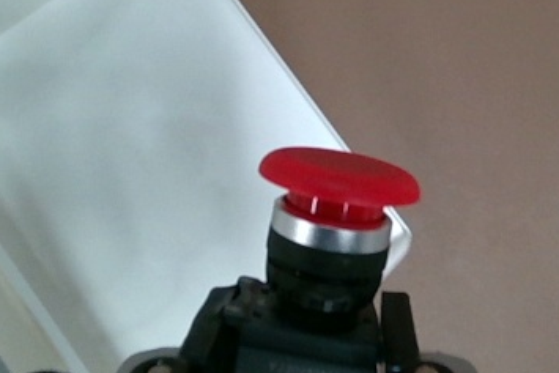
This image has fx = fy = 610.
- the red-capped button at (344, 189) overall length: 0.038 metres.
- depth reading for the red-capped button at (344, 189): 0.139 metres.
